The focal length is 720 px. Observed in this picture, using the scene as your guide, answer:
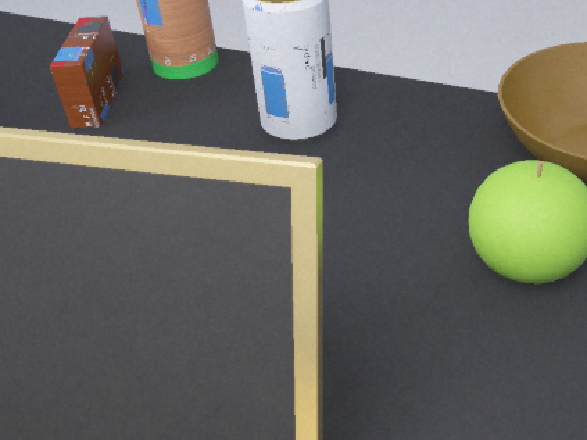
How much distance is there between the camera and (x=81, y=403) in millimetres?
320

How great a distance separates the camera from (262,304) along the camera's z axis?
0.27 meters

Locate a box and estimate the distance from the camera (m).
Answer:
[88,71], 0.644 m

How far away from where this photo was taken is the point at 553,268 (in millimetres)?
436

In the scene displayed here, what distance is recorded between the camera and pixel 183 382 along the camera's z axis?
0.976 feet

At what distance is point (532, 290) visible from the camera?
18.50 inches

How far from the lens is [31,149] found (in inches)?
10.70

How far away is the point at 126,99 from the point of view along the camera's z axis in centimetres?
70.5

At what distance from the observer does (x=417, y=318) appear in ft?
1.52

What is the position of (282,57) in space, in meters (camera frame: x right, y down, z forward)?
(-0.008, -0.128, 0.567)

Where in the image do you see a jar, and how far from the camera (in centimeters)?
(290, 45), 55.9 centimeters
